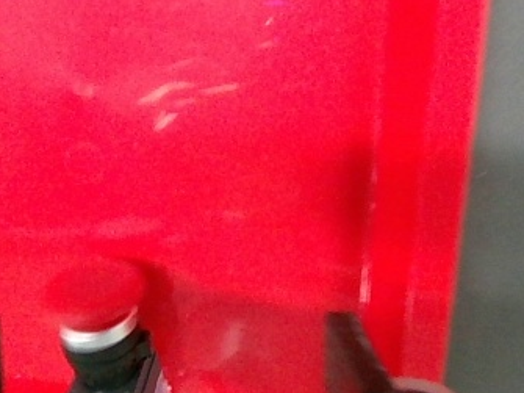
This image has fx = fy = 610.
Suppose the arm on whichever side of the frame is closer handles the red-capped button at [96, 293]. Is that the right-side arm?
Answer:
No
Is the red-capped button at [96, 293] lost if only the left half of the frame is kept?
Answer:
No
